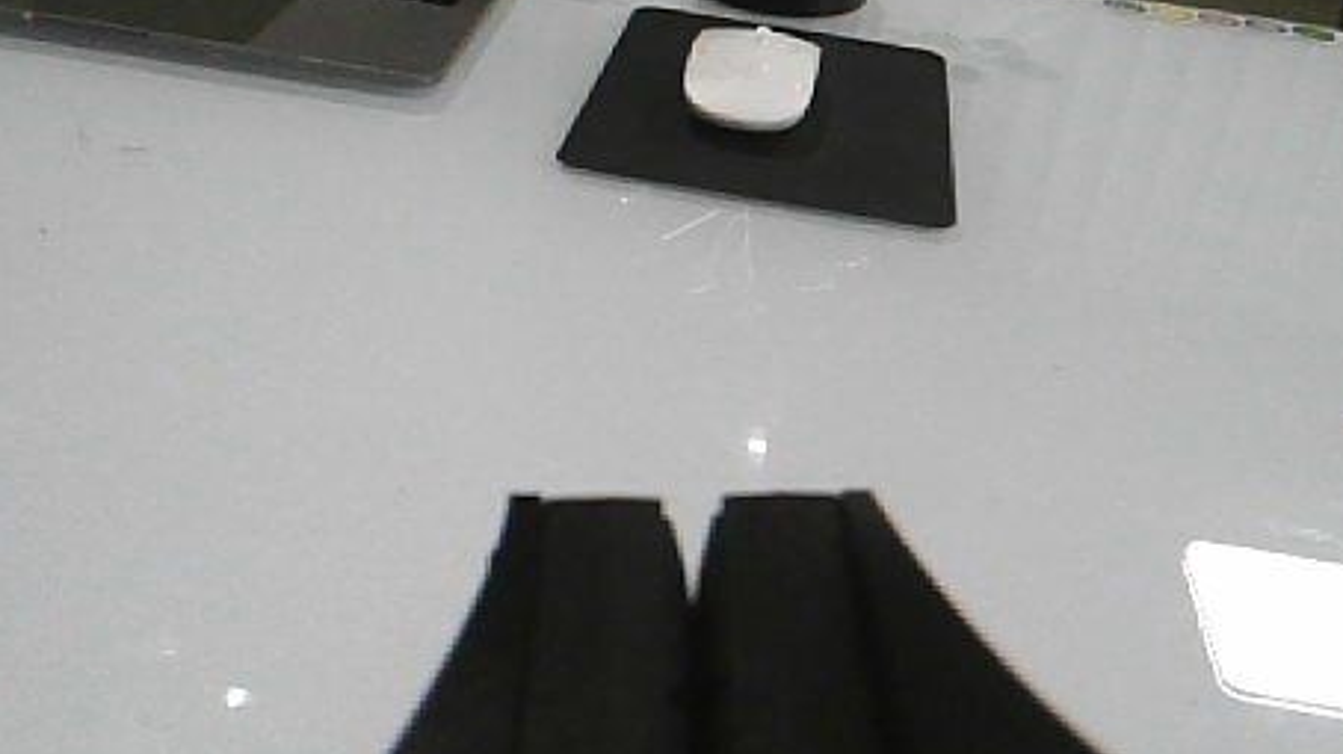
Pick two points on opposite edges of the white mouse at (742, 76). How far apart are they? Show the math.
Physical span ~ 5.6 cm
Endpoints: (687, 62), (810, 93)
Span in pixels = sqrt((810 - 687)**2 + (93 - 62)**2) = 127 px
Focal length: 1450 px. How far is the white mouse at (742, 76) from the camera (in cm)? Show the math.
Distance from the camera = focal length * physical span / span in pixels = 1450 * 5.6 / 127 = 63.9 cm
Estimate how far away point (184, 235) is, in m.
0.507
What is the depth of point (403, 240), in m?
0.521
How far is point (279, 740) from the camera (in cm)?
32.1
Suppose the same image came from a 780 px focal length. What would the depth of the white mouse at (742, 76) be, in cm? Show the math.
Distance from the camera = focal length * physical span / span in pixels = 780 * 5.6 / 127 = 34.4 cm
